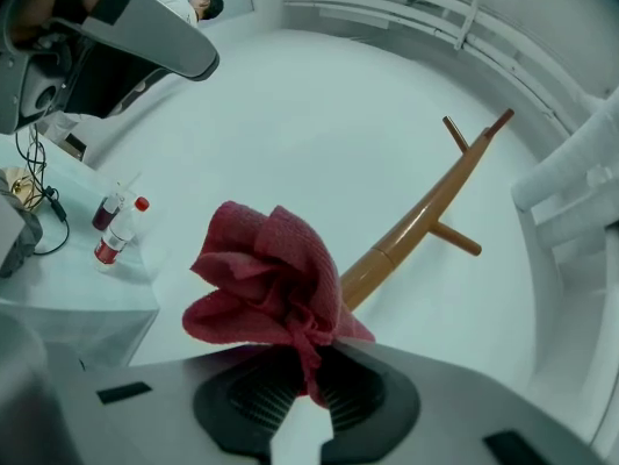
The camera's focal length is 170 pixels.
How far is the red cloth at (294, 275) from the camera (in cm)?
9.3
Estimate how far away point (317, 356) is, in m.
0.090
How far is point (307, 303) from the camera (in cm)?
9.6
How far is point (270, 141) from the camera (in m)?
0.512
